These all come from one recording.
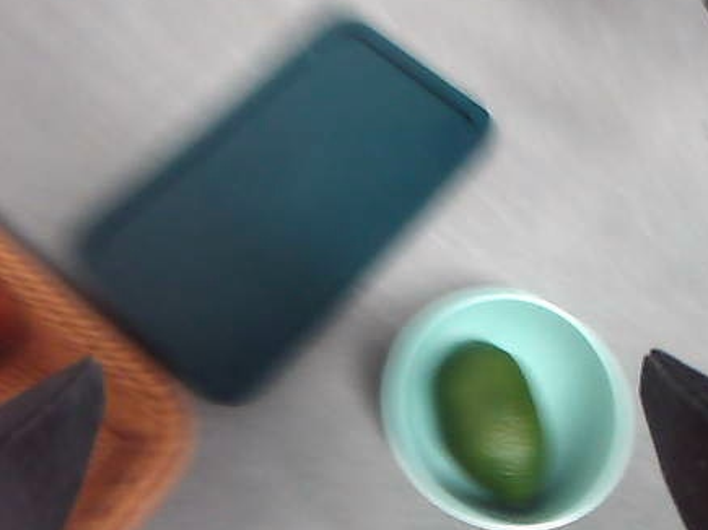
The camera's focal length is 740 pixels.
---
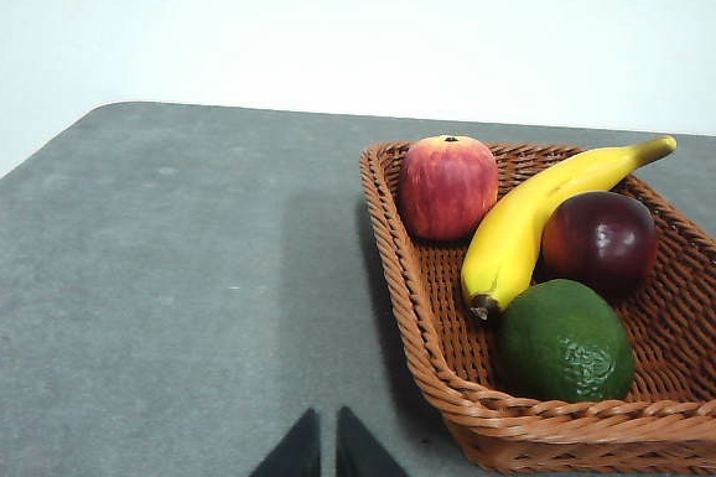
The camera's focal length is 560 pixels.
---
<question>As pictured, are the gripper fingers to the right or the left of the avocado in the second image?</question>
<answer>Left.</answer>
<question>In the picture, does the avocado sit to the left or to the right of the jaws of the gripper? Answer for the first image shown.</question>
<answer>Right.</answer>
